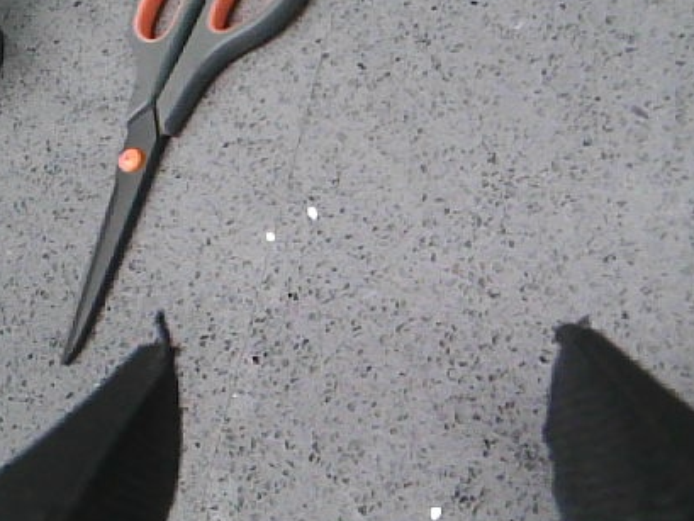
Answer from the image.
Measured sideways from the fingers, the position of the scissors is 73 mm to the left.
Along where the gripper points, the separation between its tips and the scissors is 239 mm.
